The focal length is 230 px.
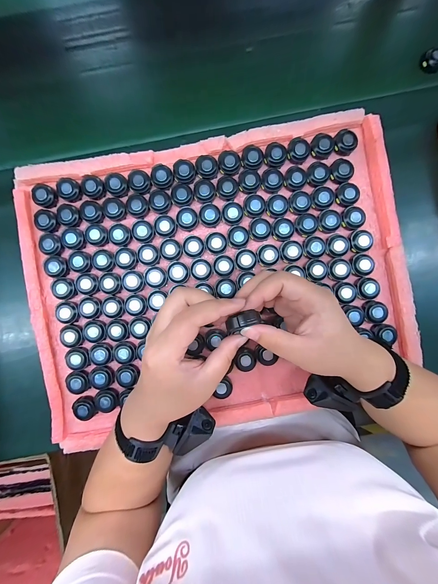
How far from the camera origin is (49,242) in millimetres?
304

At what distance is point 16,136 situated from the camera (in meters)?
0.439

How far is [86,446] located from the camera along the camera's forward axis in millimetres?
305

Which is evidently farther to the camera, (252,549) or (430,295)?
(430,295)

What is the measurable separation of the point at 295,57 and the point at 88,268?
0.435m

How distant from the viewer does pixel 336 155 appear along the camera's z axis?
0.313 metres

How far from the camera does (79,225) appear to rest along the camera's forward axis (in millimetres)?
315

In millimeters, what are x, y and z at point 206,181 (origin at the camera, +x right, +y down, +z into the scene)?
(-17, -149, 313)

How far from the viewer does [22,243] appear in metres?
0.306

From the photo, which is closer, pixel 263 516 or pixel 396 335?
pixel 263 516

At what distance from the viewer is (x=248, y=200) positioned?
30.5cm

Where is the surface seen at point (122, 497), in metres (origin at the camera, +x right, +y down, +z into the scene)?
(-0.107, 0.229, 0.258)

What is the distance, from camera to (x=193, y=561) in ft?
0.613

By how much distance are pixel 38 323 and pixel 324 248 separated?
0.389 meters

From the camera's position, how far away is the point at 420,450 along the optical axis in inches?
10.76

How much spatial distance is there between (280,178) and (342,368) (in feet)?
0.793

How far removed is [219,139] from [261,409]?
0.359 metres

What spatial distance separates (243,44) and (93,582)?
0.642 metres

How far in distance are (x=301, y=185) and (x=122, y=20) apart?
380 mm

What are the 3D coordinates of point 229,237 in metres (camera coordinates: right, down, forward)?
(0.014, -0.072, 0.307)

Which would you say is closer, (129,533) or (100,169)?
(129,533)

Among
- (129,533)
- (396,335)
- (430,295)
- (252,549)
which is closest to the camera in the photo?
(252,549)

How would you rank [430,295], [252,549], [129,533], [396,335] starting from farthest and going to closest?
1. [430,295]
2. [396,335]
3. [129,533]
4. [252,549]
